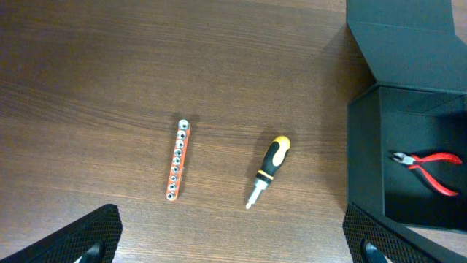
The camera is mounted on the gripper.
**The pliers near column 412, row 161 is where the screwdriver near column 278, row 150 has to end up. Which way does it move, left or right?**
Right

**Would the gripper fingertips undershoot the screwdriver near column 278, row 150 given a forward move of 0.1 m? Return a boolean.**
True

